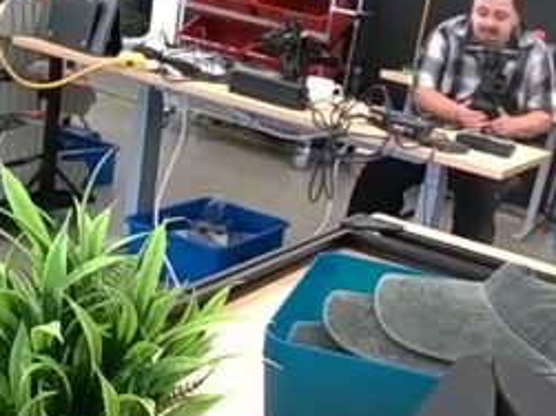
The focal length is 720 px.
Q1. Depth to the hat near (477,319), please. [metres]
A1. 0.451 m

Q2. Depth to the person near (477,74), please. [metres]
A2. 2.534 m

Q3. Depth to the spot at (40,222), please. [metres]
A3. 0.300 m

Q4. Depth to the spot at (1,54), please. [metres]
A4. 2.910 m

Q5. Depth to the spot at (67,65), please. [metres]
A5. 2.982 m

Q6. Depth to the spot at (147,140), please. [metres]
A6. 3.106 m

